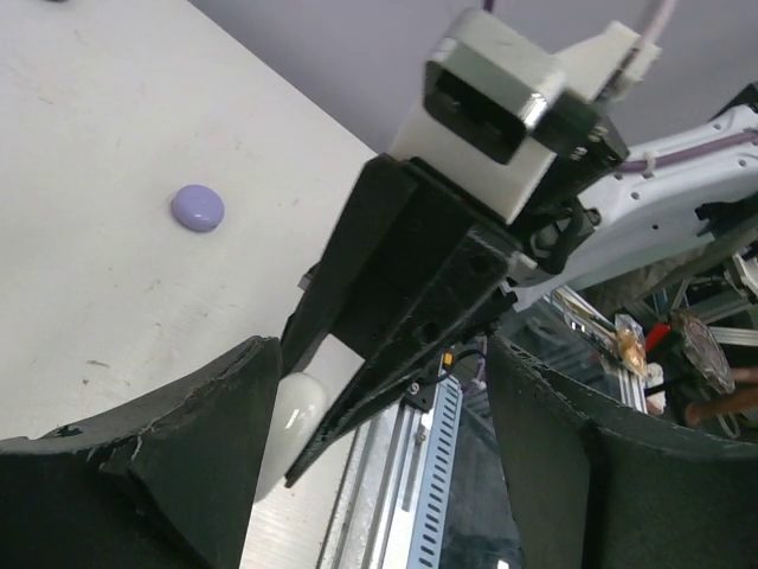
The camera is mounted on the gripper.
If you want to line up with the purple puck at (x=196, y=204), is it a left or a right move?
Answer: left
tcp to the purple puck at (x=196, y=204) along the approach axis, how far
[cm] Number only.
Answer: 27.2
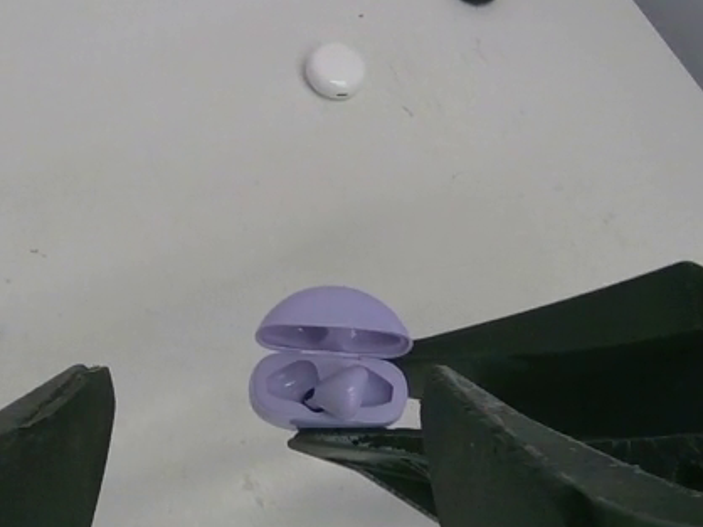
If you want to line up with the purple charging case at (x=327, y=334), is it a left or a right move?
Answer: right
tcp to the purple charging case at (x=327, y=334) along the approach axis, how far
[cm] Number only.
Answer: 3.8
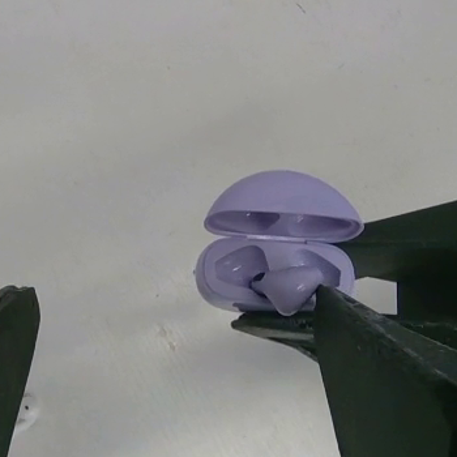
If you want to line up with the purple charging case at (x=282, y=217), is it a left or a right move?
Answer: right
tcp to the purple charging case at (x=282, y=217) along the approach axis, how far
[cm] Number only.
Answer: 1.9
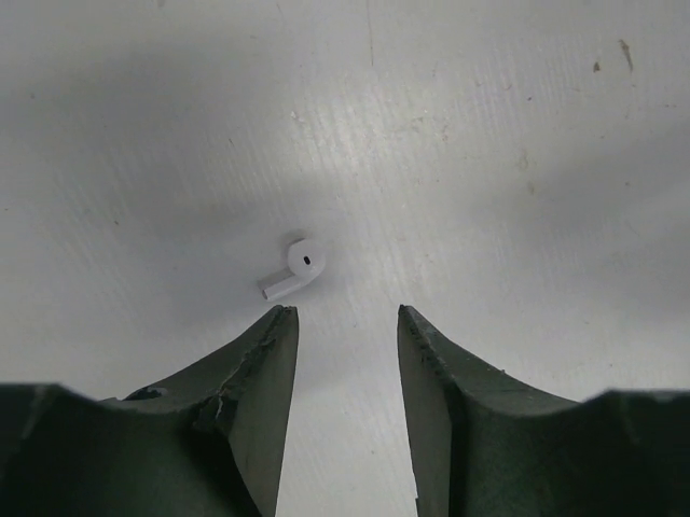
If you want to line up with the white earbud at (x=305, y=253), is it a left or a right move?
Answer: left
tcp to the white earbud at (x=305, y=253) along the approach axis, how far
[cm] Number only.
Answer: 3.8
